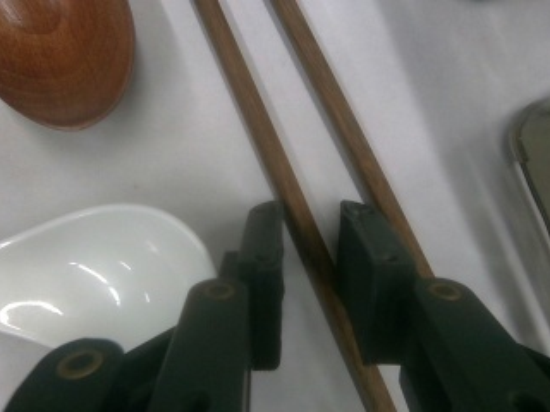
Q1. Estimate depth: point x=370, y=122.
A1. Roughly 10.9 cm from the viewpoint.

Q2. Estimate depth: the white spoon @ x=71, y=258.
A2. Roughly 9.5 cm from the viewpoint.

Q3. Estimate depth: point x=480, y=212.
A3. Roughly 11.3 cm from the viewpoint.

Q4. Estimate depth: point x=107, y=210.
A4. Roughly 9.2 cm from the viewpoint.

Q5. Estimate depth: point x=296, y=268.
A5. Roughly 9.8 cm from the viewpoint.

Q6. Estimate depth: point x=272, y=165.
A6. Roughly 10.7 cm from the viewpoint.

